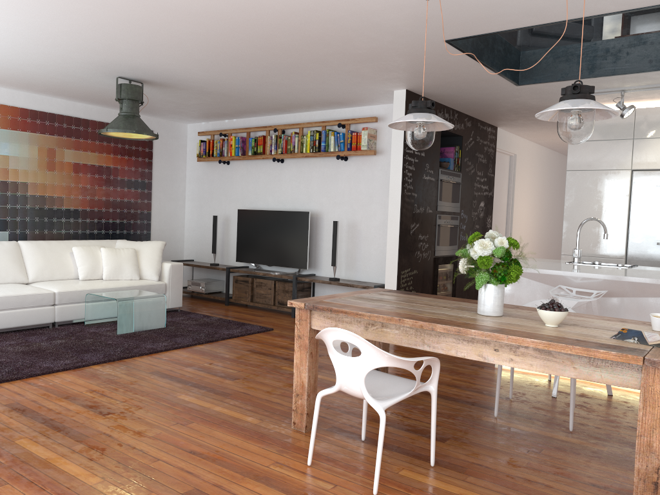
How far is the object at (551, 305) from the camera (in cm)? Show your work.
Edges: (537, 306), (568, 310)
Physical span: about 15.0 cm
Span in the image = sqrt((568 - 537)^2 + (310 - 306)^2) = 31 px
Focal length: about 570 px
Distance = focal length * physical span / span in the image = 570 * 15.0 / 31 = 275.8 cm
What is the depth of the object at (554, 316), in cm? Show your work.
Edges: (536, 309), (568, 312)
Physical span: about 15.2 cm
Span in the image = sqrt((568 - 536)^2 + (312 - 309)^2) = 32 px
Distance = focal length * physical span / span in the image = 570 * 15.2 / 32 = 270.8 cm
